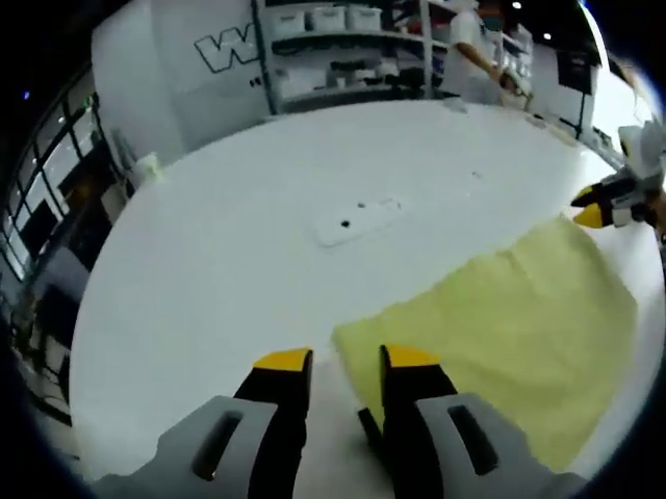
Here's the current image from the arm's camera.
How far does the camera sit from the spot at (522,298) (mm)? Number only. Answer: 134
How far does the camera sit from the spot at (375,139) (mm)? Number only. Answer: 387
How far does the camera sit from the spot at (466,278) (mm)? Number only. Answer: 162
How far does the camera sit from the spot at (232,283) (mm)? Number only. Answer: 188
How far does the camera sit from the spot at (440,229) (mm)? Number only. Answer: 207
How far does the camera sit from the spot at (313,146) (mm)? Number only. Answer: 390
